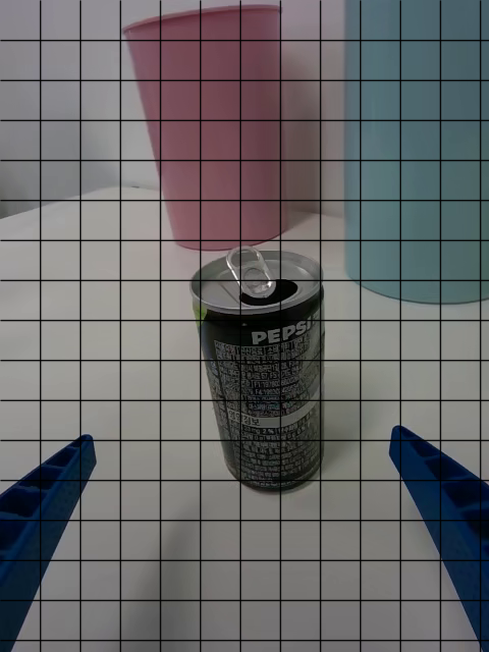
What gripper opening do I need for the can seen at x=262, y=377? 50 mm.
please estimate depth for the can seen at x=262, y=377 151 mm.
